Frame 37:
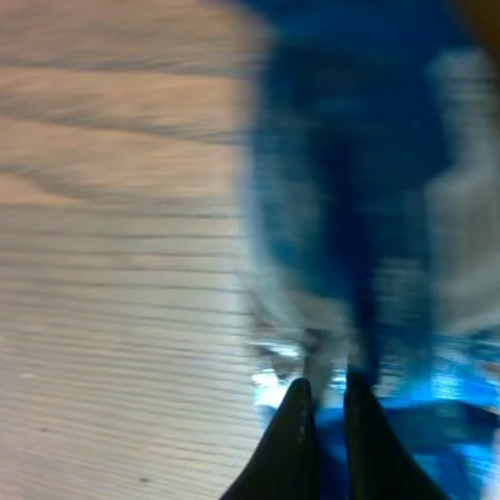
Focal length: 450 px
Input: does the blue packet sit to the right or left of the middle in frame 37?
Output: right
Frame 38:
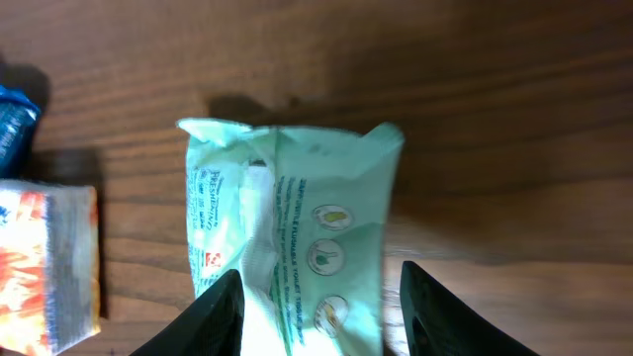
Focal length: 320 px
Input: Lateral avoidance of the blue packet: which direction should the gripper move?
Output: right
